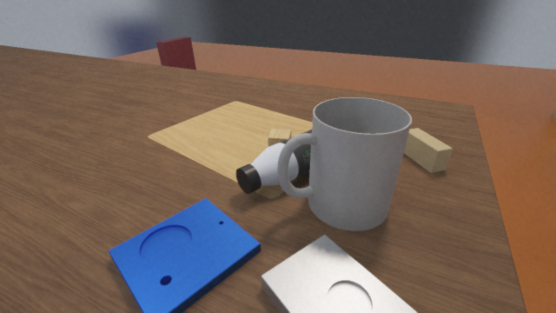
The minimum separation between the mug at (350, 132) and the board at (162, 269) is 5.2 cm.
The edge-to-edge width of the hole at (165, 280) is 0.9 cm.
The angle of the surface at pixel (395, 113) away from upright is 0 degrees.
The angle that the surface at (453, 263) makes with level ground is 0 degrees.
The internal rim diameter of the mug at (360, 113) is 8.2 cm.
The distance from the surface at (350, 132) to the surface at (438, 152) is 17.7 cm.
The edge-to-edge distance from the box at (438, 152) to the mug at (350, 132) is 8.4 cm.
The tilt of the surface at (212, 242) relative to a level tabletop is 0 degrees.
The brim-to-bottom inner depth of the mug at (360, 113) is 9.8 cm.
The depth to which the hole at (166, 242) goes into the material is 0.3 cm.
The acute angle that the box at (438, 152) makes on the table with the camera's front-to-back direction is 16 degrees.
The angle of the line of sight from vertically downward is 59 degrees.
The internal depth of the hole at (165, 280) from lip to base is 0.7 cm.
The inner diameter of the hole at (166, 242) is 4.4 cm.
